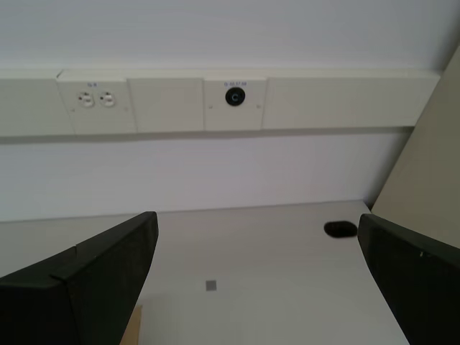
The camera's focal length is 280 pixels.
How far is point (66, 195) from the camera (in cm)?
73.0
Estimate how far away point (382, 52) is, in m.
0.600
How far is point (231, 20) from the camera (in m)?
0.519
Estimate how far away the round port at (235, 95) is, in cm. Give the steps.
Actual size ≈ 4.1 cm
Endpoints: (228, 103), (242, 89)
Apparent size = √((242 - 228)² + (103 - 89)²) = 20 px
Distance from the camera = focal length × actual size / apparent size = 280 × 4.1 / 20 = 57.4 cm
